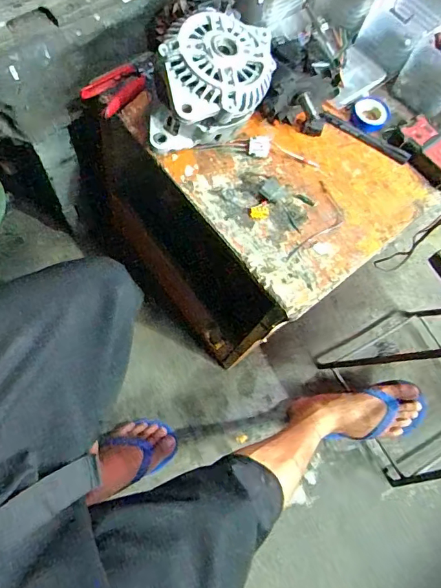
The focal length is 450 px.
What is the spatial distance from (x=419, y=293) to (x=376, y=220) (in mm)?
609

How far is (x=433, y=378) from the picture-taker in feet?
3.593

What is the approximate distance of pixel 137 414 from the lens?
96.1cm

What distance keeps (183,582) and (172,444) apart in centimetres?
50.4

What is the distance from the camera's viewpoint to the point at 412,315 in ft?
3.640

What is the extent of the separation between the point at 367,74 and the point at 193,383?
673 mm

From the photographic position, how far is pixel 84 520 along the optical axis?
1.403ft

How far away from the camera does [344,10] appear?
26.93 inches

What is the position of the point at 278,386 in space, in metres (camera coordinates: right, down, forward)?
(0.121, 0.192, 1.029)

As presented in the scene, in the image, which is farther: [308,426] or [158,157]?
[308,426]

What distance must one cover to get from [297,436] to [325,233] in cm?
39.5

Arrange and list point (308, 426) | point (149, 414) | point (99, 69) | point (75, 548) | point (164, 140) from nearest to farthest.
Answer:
1. point (75, 548)
2. point (164, 140)
3. point (99, 69)
4. point (308, 426)
5. point (149, 414)

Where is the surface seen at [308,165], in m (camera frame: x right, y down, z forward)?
(0.121, -0.181, 0.626)

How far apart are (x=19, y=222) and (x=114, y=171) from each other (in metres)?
0.394

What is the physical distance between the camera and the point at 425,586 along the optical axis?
1034 millimetres

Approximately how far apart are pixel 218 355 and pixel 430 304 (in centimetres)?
56.3

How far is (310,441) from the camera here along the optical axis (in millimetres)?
844

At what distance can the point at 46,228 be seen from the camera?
3.522ft

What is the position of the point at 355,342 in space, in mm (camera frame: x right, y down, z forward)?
(305, 103, 1094)

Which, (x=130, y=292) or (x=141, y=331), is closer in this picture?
(x=130, y=292)

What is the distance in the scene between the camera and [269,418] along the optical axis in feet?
3.326

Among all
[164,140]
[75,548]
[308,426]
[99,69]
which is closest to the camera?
[75,548]

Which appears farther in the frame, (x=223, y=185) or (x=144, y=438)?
(x=144, y=438)
